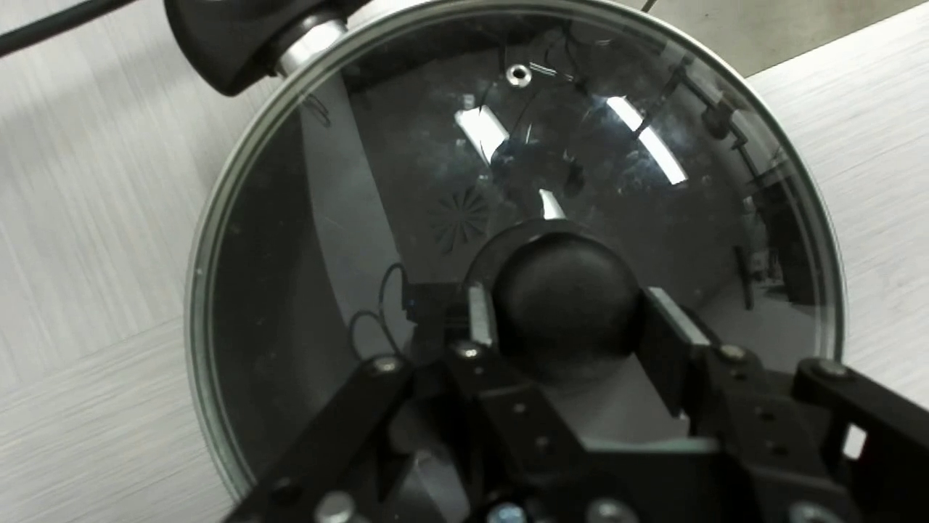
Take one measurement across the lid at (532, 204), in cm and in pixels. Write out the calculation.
True size: about 23.7 cm
Endpoints: (190, 281), (792, 146)
Apparent size = sqrt((792 - 190)^2 + (281 - 146)^2) = 617 px
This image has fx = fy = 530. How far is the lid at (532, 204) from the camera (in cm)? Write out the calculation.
Distance from the camera = focal length * true size / apparent size = 530 * 23.7 / 617 = 20.4 cm
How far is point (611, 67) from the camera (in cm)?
21.2
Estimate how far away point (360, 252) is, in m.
0.20
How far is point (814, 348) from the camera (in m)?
0.21
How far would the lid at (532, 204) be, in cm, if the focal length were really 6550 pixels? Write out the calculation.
Distance from the camera = focal length * true size / apparent size = 6550 * 23.7 / 617 = 251.6 cm
